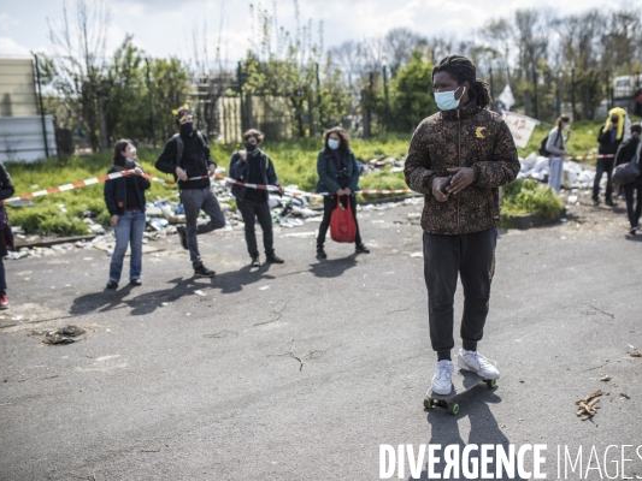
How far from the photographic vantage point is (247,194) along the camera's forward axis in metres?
9.25

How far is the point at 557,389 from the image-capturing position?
449 cm

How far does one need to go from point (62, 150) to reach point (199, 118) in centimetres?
461

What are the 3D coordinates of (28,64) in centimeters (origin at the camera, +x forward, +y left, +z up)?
(1773, 813, 490)

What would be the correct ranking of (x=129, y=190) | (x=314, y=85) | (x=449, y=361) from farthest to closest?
(x=314, y=85) → (x=129, y=190) → (x=449, y=361)

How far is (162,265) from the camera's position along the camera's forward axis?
379 inches

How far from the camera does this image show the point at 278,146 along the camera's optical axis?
20.1 metres

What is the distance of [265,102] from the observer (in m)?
21.7

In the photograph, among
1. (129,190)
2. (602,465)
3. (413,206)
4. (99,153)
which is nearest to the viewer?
(602,465)

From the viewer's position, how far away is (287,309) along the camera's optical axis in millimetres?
6976

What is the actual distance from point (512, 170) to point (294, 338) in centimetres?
272

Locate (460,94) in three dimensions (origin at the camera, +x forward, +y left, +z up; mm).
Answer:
(4095, -907, 949)

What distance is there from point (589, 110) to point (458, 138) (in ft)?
93.0

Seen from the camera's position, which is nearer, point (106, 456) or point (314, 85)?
point (106, 456)

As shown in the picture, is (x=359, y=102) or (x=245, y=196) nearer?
(x=245, y=196)

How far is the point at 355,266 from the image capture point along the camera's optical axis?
902 cm

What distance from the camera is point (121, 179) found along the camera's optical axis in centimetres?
827

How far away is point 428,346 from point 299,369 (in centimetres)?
118

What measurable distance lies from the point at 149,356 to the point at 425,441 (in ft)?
9.28

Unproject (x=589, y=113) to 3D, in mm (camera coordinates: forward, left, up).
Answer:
(29363, -12535, 5930)

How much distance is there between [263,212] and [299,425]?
5589 mm

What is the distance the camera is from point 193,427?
4163 millimetres

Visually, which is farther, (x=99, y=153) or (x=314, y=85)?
(x=314, y=85)
